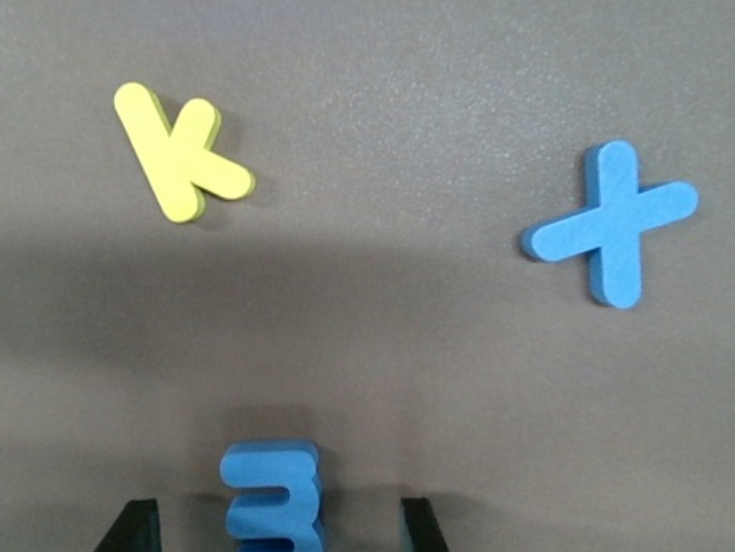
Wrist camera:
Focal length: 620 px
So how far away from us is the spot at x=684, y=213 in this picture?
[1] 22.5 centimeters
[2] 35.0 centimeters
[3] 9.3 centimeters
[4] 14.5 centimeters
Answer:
4
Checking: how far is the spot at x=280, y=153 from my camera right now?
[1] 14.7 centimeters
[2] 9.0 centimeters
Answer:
1
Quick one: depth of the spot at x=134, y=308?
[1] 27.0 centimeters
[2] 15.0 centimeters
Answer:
2
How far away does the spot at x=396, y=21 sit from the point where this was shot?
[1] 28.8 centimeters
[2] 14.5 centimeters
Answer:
2
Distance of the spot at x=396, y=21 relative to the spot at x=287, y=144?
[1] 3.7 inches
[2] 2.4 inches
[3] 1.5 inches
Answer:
3
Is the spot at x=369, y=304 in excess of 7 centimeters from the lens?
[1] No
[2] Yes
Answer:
2
